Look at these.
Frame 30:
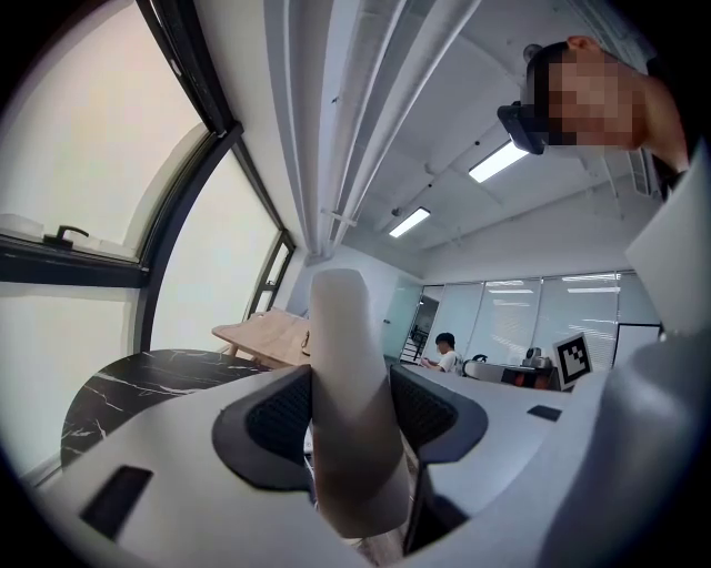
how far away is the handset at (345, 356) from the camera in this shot Close to 0.106 m.
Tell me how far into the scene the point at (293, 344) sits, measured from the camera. Roughly 1.048 m.
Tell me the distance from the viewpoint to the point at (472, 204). 2.457 m or so.
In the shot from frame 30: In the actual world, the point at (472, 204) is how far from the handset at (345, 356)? Close to 3.505 m.
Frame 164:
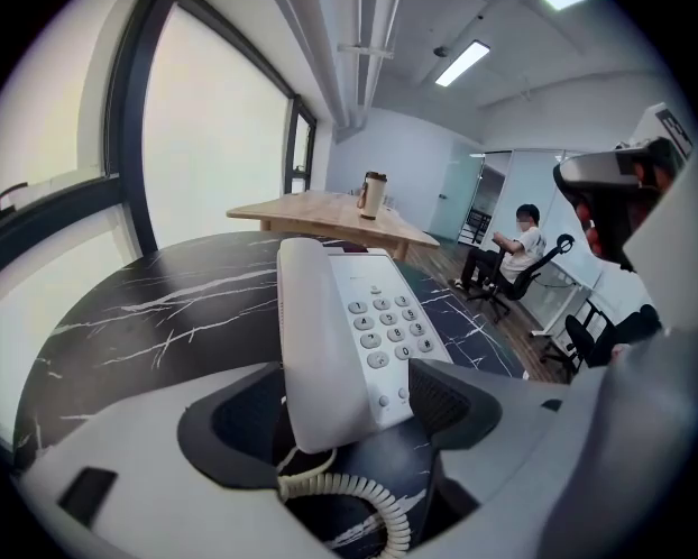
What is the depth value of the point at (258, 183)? Close to 1.254 m.
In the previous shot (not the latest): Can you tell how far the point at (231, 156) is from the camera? About 0.756 m.
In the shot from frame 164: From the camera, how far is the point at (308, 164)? The camera is 2.365 m from the point at (308, 164).
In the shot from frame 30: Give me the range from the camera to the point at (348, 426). Approximately 0.087 m.
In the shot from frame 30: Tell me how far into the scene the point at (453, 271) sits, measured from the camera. Approximately 3.568 m.
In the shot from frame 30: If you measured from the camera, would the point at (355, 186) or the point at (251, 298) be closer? The point at (355, 186) is nearer.
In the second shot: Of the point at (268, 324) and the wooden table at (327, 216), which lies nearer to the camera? The point at (268, 324) is the nearer one.
